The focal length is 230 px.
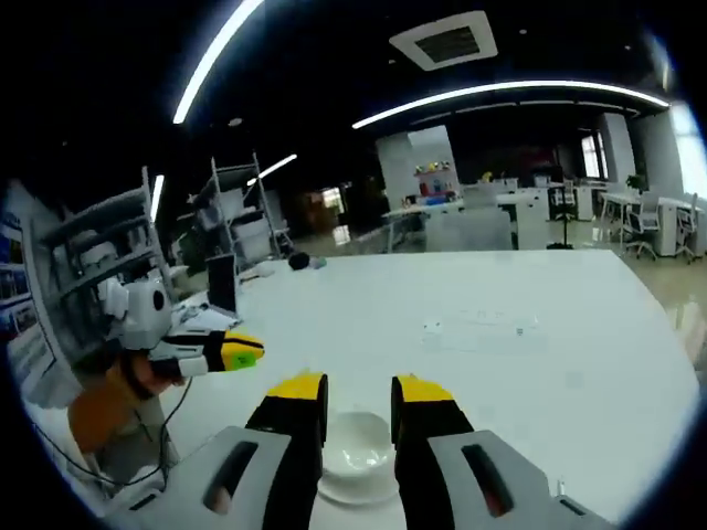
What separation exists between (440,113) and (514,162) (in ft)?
6.340

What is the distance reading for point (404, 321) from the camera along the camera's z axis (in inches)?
22.93

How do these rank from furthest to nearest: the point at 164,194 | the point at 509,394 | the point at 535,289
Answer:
1. the point at 164,194
2. the point at 535,289
3. the point at 509,394

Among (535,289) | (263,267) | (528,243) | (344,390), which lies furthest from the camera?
(528,243)

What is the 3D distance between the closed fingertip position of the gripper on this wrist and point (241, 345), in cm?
17.2

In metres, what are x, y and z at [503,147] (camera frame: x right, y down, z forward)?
(3.109, -2.577, 3.844)

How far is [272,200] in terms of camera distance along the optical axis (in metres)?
5.485

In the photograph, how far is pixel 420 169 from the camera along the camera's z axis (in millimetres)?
3707

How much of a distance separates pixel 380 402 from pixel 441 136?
4.163 metres

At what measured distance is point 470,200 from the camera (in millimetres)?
2670

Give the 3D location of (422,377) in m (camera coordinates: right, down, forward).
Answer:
(0.118, 0.203, 0.386)

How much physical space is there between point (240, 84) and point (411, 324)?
280.2 centimetres

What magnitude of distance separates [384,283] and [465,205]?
2.438m

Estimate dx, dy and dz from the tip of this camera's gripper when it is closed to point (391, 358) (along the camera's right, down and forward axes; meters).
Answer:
(0.058, 0.136, 0.333)

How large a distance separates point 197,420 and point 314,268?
102.8 centimetres

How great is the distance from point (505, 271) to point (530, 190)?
454.0cm

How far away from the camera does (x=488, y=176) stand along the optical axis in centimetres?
427.7

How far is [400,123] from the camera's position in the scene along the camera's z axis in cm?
460.9

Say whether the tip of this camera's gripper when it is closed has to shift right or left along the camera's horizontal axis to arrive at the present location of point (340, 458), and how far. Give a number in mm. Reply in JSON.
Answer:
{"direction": "left", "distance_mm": 37}

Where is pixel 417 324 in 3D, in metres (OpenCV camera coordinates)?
(0.146, 0.143, 0.561)

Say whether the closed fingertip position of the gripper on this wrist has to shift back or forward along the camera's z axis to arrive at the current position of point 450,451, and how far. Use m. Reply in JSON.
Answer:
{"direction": "back", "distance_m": 0.082}

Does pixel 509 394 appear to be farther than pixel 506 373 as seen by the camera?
No

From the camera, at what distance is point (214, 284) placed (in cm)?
91.9

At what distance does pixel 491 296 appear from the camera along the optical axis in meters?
0.577

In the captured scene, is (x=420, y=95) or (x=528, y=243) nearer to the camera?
(x=528, y=243)

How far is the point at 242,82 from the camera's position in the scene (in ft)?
5.531

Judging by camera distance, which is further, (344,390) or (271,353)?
(271,353)
